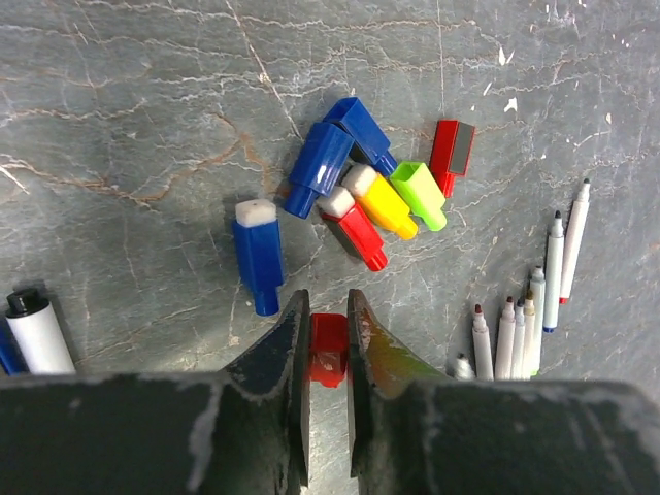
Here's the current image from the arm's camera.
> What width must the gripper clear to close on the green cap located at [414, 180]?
1.5 cm
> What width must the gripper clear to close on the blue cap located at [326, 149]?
1.5 cm
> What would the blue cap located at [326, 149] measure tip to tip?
3.3 cm
